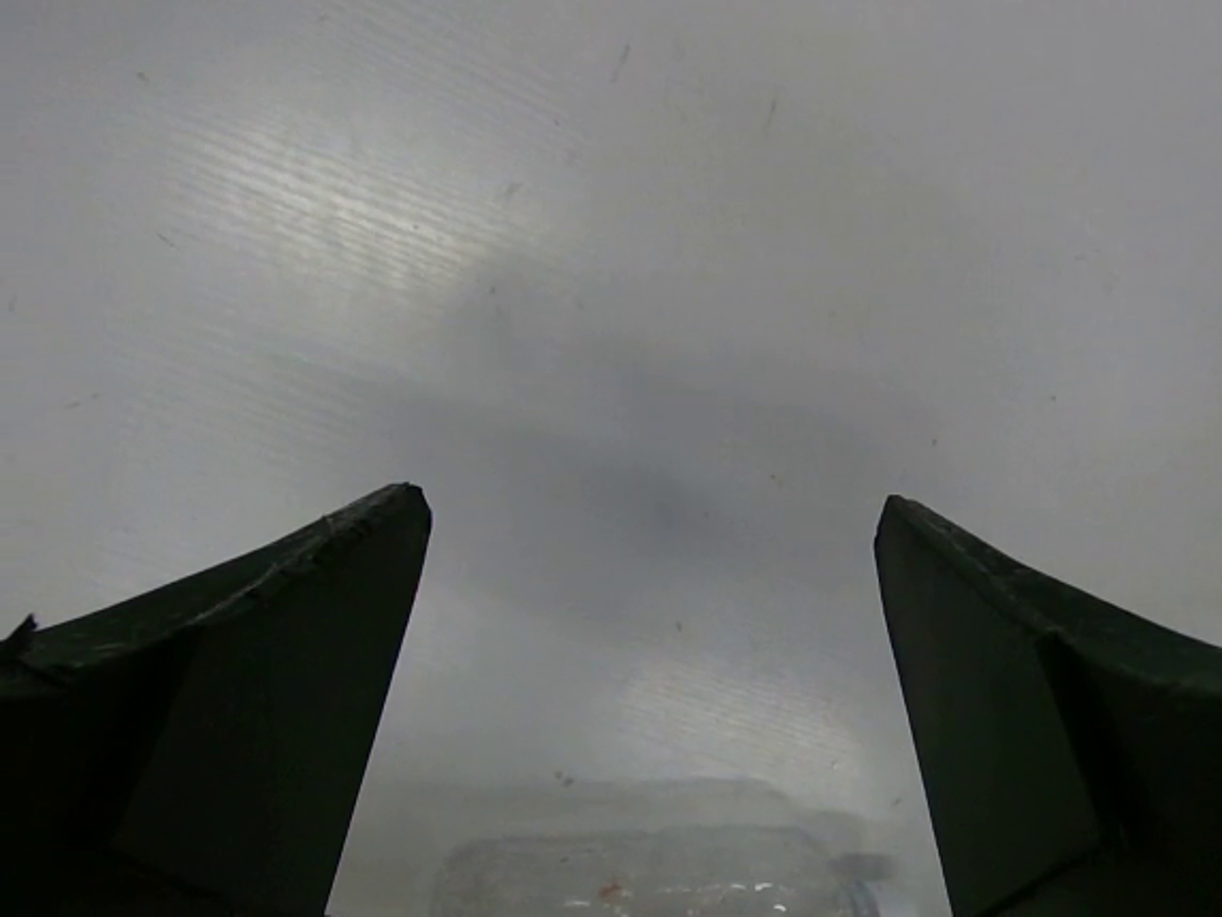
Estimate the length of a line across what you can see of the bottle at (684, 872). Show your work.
True span ≈ 18.4 cm
Opposite edges: (442, 872), (837, 872)
Span in pixels = 837 − 442 = 395 px
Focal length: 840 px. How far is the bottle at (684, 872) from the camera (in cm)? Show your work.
Distance = focal length × true span ÷ span in pixels = 840 × 18.4 ÷ 395 = 39.1 cm
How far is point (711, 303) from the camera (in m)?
0.35
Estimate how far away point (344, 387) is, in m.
0.32
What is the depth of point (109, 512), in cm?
30.5
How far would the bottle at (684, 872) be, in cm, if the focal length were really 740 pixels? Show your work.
Distance = focal length × true span ÷ span in pixels = 740 × 18.4 ÷ 395 = 34.5 cm
